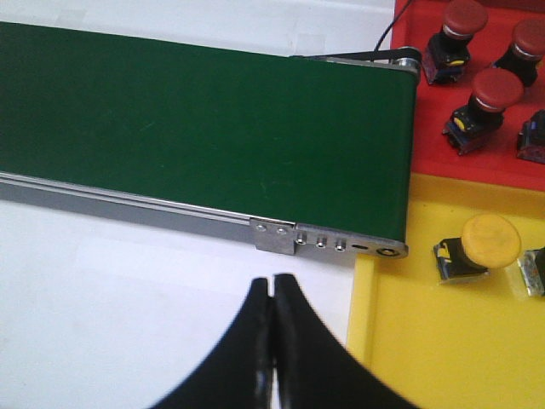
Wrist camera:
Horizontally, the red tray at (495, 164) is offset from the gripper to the right.
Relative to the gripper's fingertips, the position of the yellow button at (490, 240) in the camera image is higher.
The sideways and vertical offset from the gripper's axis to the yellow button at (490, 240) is 5.6 inches to the right and 2.2 inches down.
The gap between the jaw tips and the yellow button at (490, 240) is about 8.6 inches.
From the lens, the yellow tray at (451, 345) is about 12.8 inches away.
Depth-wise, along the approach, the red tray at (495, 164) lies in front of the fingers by 10.8 inches.
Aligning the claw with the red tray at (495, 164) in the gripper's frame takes 7.9 inches to the right and 1.5 inches down.
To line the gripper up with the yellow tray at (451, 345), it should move 5.4 inches to the right and 6.0 inches down.
